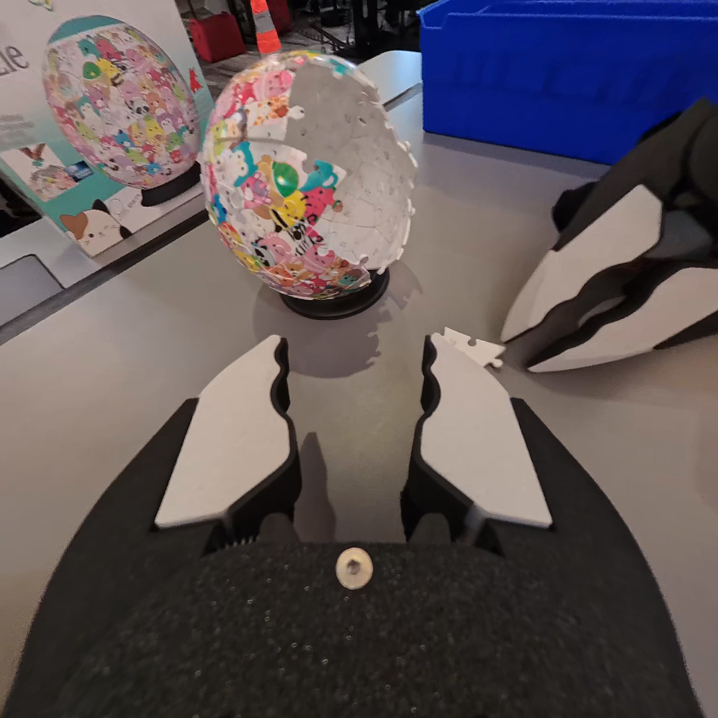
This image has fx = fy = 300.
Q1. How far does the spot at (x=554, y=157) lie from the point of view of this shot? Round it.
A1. Approximately 32 cm.

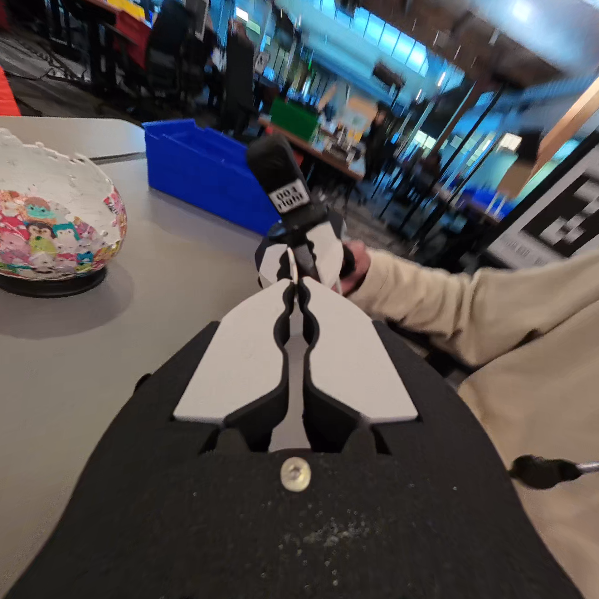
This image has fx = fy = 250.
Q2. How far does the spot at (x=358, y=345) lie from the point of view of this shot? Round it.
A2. Approximately 8 cm.

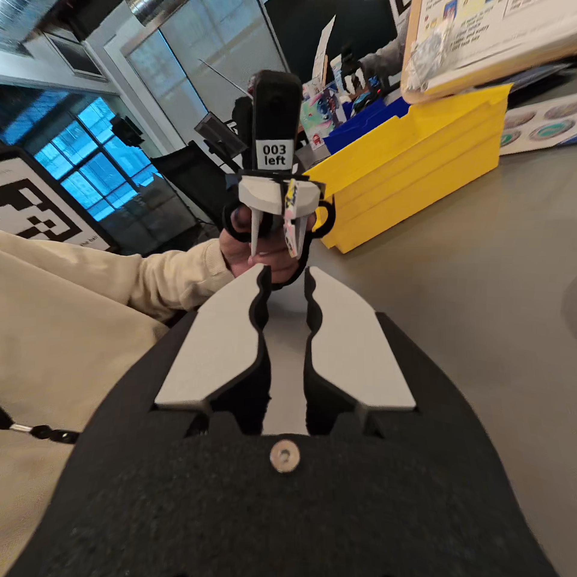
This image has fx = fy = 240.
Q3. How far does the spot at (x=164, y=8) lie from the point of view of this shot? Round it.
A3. Approximately 335 cm.

